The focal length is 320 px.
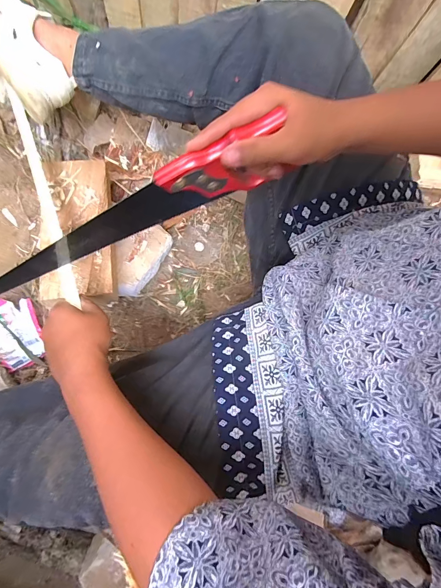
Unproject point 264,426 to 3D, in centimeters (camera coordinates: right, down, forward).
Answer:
(4.4, 14.6, 36.4)

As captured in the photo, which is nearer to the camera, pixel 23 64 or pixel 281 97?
pixel 281 97

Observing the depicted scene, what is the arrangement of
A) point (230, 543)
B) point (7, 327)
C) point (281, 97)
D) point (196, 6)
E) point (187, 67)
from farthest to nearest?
point (196, 6) > point (7, 327) > point (187, 67) > point (281, 97) > point (230, 543)

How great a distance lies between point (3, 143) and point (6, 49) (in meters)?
0.275

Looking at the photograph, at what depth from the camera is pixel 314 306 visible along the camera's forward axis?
37.2 cm

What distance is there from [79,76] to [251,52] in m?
0.263

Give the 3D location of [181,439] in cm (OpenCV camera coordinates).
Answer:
(-4.9, 16.7, 37.1)

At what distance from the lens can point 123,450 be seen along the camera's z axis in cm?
27.2

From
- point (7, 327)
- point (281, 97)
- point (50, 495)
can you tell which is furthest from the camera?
point (7, 327)

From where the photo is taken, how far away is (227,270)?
0.702 meters

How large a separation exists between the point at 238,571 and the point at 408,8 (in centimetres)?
86.3

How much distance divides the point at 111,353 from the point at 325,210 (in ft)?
1.569

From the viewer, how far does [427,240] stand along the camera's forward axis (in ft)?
0.988

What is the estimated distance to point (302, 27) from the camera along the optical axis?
1.293 ft

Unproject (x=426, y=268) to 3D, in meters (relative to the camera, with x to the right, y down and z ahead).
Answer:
(0.173, -0.023, 0.294)

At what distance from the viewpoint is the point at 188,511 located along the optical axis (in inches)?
9.62

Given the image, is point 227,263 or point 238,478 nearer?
point 238,478

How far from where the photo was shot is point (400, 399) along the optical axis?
9.98 inches

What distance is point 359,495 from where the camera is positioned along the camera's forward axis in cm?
31.0

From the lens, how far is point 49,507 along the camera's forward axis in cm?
33.6

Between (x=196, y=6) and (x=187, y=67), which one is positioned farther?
(x=196, y=6)

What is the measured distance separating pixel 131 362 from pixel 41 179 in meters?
0.336

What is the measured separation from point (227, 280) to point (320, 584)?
1.809 feet
